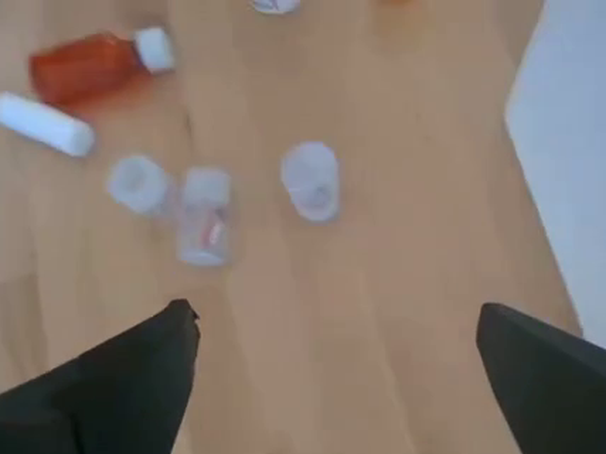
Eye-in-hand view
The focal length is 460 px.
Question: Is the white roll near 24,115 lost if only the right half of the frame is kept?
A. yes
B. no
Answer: A. yes

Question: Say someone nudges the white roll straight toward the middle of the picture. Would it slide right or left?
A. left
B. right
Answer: B. right

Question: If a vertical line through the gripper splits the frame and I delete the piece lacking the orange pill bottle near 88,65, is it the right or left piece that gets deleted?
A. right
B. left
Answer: A. right

